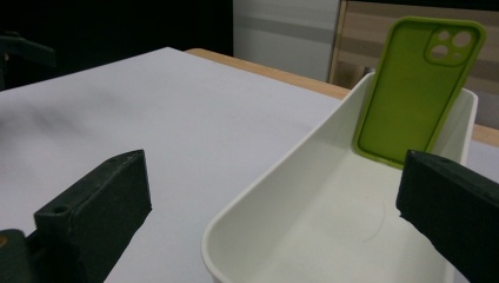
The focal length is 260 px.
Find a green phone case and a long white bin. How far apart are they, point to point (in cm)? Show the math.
Green phone case: pixel (416, 93), depth ≈ 26.3 cm
Long white bin: pixel (283, 177), depth ≈ 17.4 cm
Offset in the image plane ≈ 16.7 cm
Depth offset = 26.3 − 17.4 = 8.9 cm
Straight-line distance = √(offset in the image plane² + depth offset²) = √(16.7² + 8.9²) = 18.9 cm
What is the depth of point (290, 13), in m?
1.486
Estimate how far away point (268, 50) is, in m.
1.685
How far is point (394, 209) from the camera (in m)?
0.245
